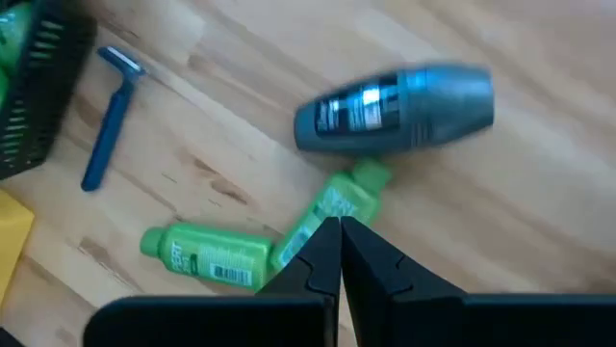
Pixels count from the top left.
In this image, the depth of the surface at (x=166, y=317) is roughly 35 mm.
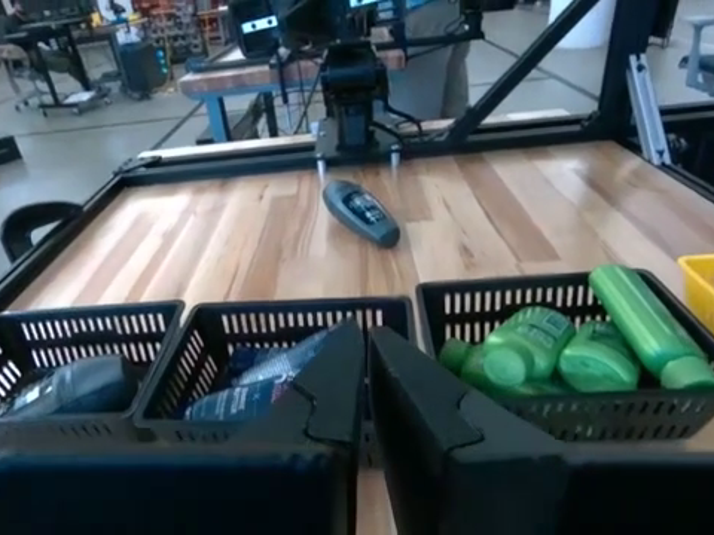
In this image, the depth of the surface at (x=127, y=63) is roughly 4545 mm.
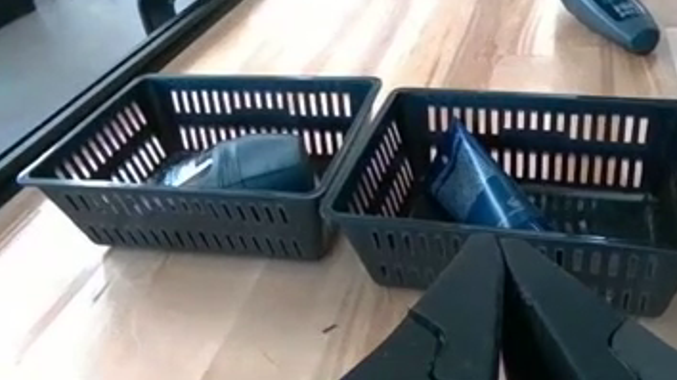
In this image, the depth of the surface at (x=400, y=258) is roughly 271 mm.
